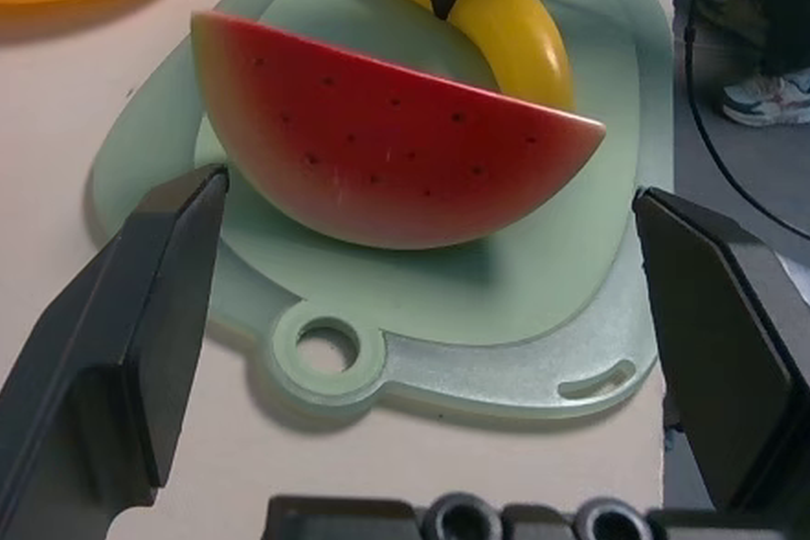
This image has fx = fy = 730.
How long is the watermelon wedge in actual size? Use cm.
About 10.7 cm, I think.

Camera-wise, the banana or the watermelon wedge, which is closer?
I'd say the watermelon wedge.

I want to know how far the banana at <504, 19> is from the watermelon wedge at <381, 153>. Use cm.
roughly 13.4 cm

